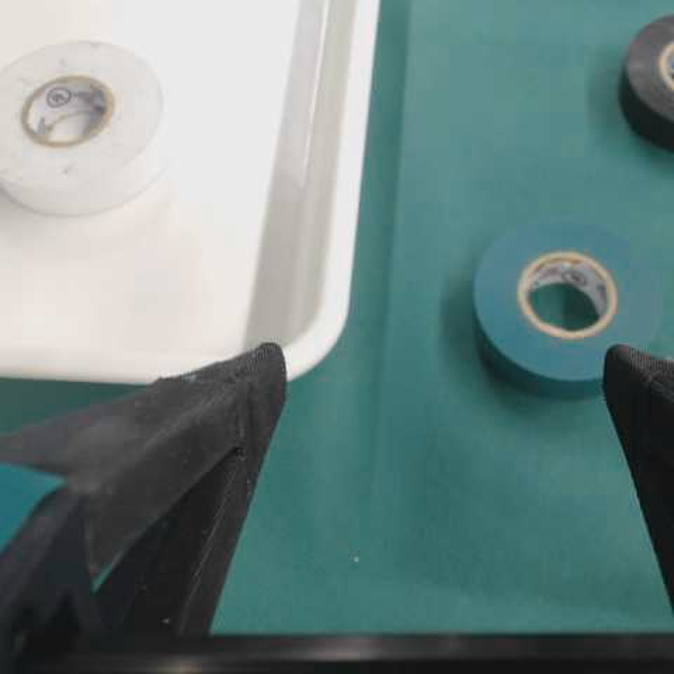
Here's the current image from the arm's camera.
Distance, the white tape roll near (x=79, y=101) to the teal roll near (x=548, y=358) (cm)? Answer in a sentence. The 3D distance between the white tape roll near (x=79, y=101) and the teal roll near (x=548, y=358) comes to 22.1 centimetres.
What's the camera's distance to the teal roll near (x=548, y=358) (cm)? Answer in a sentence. From the lens, the teal roll near (x=548, y=358) is about 32.0 centimetres away.
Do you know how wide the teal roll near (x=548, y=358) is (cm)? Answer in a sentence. The teal roll near (x=548, y=358) is approximately 6.9 centimetres in width.
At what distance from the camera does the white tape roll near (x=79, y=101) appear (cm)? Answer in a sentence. Looking through the camera, the white tape roll near (x=79, y=101) is about 36.9 centimetres away.
